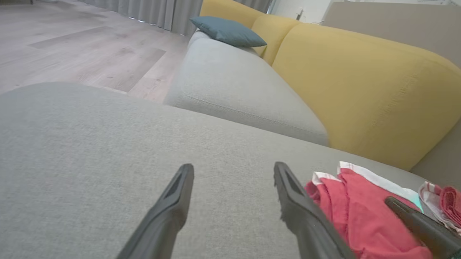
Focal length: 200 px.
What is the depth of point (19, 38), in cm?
125.8
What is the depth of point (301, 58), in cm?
112.8
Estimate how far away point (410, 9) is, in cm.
89.7
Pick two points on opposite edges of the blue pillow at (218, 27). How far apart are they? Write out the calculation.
True size ≈ 65.2 cm
Opposite edges: (191, 18), (266, 44)
Size in pixels = sqrt((266 - 191)^2 + (44 - 18)^2) = 79 px
